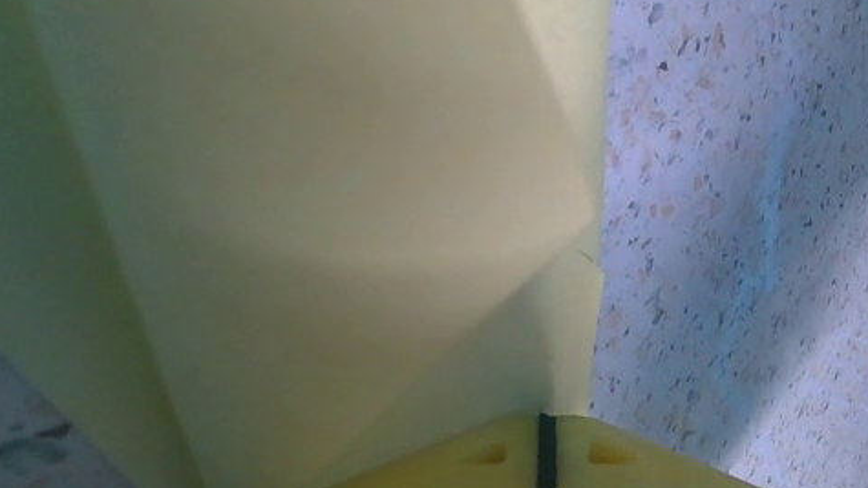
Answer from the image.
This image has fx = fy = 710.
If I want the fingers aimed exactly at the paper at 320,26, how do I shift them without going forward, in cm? Left 1.9 centimetres and up 5.8 centimetres.
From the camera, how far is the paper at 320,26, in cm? 5.9 centimetres.
